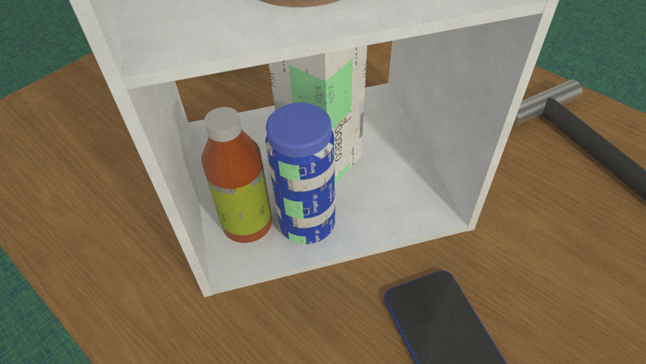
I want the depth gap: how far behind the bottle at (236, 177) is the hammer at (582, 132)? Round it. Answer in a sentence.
The depth offset of the hammer at (582, 132) relative to the bottle at (236, 177) is 15 centimeters.
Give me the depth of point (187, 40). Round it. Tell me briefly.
From the lens, point (187, 40) is about 31 centimeters away.
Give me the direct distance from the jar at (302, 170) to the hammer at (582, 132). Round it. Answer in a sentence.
Between the jar at (302, 170) and the hammer at (582, 132), the distance is 38 centimeters.
